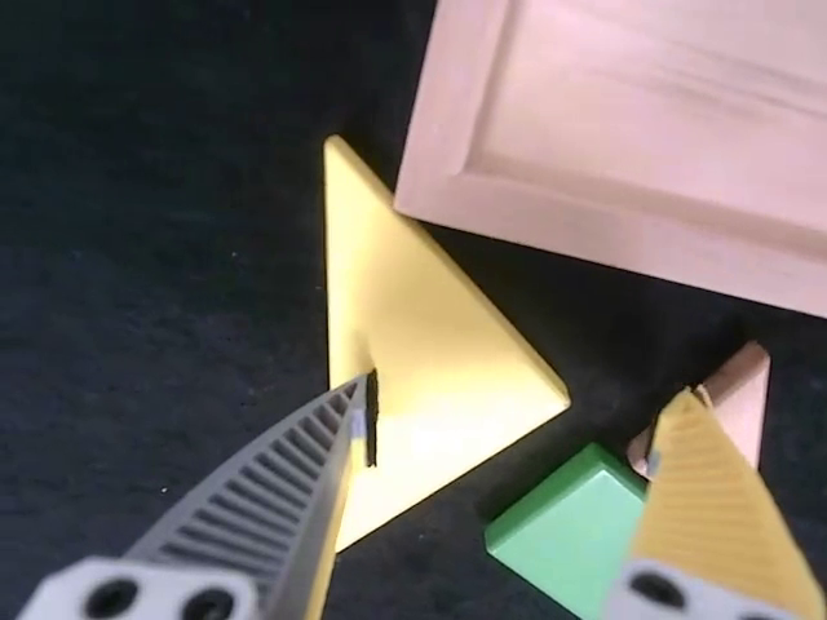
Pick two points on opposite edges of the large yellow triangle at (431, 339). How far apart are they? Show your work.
Actual size ≈ 4.1 cm
Endpoints: (329, 343), (523, 337)
Size in the image = √((523 - 329)² + (343 - 337)²) = 194 px
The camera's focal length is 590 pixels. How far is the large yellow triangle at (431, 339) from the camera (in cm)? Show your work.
Depth = focal length × actual size / size in the image = 590 × 4.1 / 194 = 12.5 cm
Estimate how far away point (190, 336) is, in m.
0.126
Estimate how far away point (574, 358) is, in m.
0.125
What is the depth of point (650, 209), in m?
0.106
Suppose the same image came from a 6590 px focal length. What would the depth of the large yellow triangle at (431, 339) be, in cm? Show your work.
Depth = focal length × actual size / size in the image = 6590 × 4.1 / 194 = 139.3 cm
